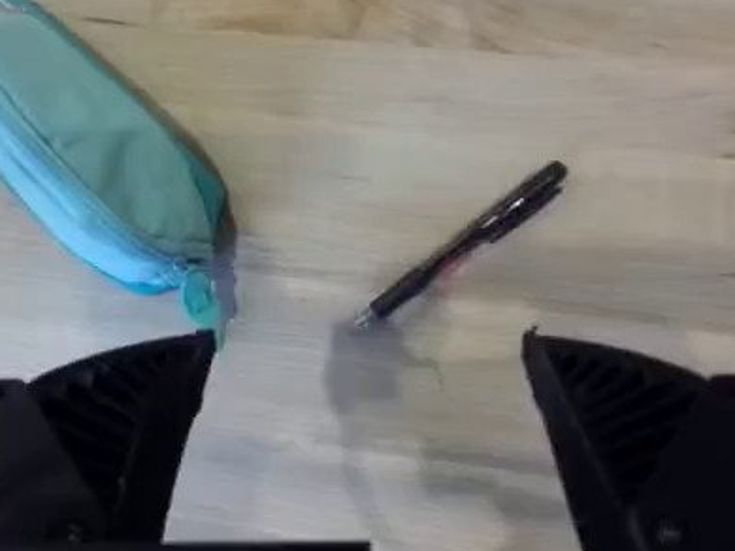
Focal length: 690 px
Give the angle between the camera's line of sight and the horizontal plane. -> 83°.
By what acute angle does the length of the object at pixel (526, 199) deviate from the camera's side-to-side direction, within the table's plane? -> 38°.
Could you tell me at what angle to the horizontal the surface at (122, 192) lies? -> 60°.
